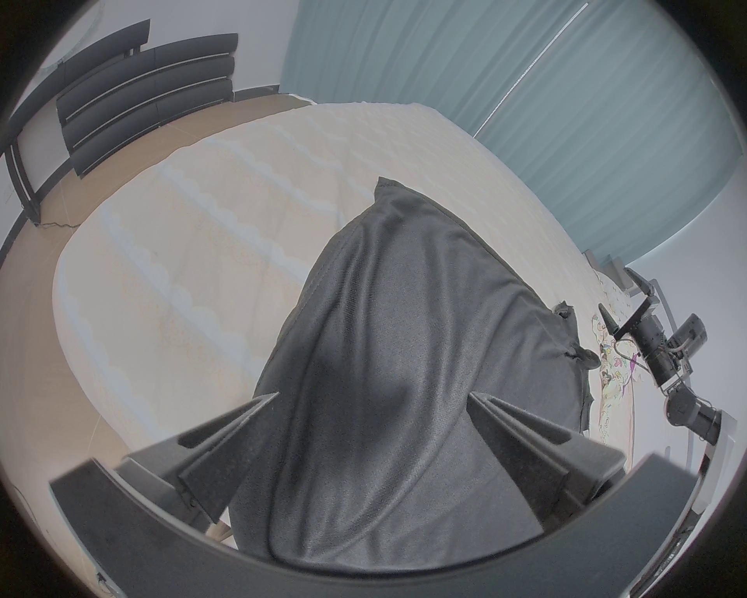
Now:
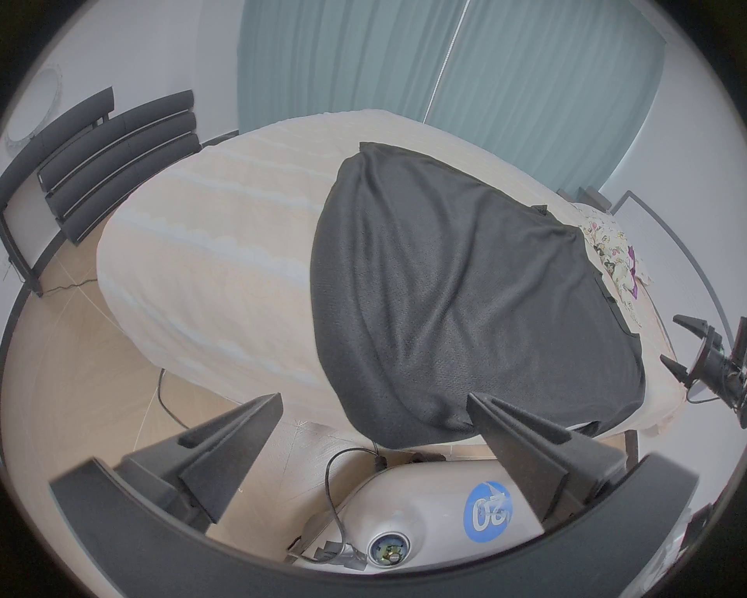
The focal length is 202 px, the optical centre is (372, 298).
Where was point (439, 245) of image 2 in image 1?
[400, 443]
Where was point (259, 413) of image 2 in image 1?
on the gripper
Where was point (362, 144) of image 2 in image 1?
[381, 184]
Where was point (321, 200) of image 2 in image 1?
[264, 341]
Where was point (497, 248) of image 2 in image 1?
hidden
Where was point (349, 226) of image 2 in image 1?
[284, 420]
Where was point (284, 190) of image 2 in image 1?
[219, 307]
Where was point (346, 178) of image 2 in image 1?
[314, 293]
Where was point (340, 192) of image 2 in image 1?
[294, 332]
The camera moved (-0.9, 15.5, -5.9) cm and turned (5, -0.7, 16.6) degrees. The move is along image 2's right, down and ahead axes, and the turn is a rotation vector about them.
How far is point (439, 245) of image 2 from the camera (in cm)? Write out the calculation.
Match in image 1: (400, 443)
Lens distortion: too large to triangulate
Estimated depth ≈ 17.8 cm
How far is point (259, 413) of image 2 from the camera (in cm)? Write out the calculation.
Match in image 1: it moves with the camera, so can't triangulate
Estimated depth ≈ 7.2 cm
